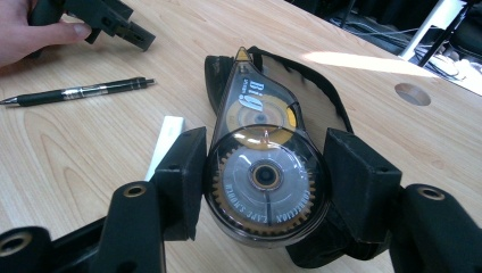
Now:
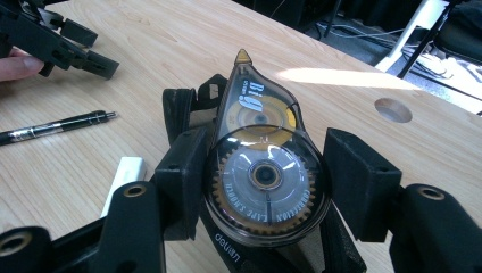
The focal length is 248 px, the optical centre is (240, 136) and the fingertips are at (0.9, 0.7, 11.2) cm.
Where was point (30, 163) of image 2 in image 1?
[80, 118]
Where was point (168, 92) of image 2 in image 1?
[210, 59]
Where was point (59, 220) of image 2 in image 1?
[110, 167]
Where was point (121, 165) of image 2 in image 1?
[165, 122]
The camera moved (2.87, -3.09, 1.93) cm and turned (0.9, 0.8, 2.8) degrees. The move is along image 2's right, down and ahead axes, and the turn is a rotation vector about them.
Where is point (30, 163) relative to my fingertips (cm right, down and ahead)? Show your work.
Match in image 1: (80, 118)
Lens distortion: small
Without the rotation = (80, 118) rotated by (-0.9, -0.8, -2.8) degrees = (75, 130)
Disparity in x = 75 - 30 = 45 px
Pixels from centre = 75 - 240 = -165 px
Depth = (focal length × move right - pixels from centre × move ahead) / disparity = (248 × 2.87 - (-165) × 1.93) / 45 = (711.76 - (-318.45)) / 45 = 1030.21 / 45 = 22.9 cm
Right of the camera ≈ -19.7 cm
Down from the camera ≈ 2.5 cm
Offset = (right, down, depth) - fingertips = (-19.7, 2.5, 22.9) - (0.9, 0.7, 11.2) = (-20.6, 1.8, 11.7) cm
Between the fingers? no
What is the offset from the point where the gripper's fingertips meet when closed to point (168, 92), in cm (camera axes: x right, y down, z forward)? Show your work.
Match in image 1: (210, 59)
Lens distortion: small
Without the rotation = (210, 59) rotated by (-0.9, -0.8, -2.8) degrees = (203, 65)
Disparity in x = 203 - 168 = 35 px
Pixels from centre = 203 - 240 = -37 px
Depth = (focal length × move right - pixels from centre × move ahead) / disparity = (248 × 2.87 - (-37) × 1.93) / 35 = (711.76 - (-71.41)) / 35 = 783.17 / 35 = 22.4 cm
Right of the camera = (x - centre x) × depth / focal length = (168 - 240) × 22.4 / 248 = -6.5 cm
Down from the camera = (y - centre y) × depth / focal length = (92 - 136) × 22.4 / 248 = -4.0 cm
Offset = (right, down, depth) - fingertips = (-6.5, -4.0, 22.4) - (0.9, 0.7, 11.2) = (-7.4, -4.7, 11.2) cm
Between the fingers? no
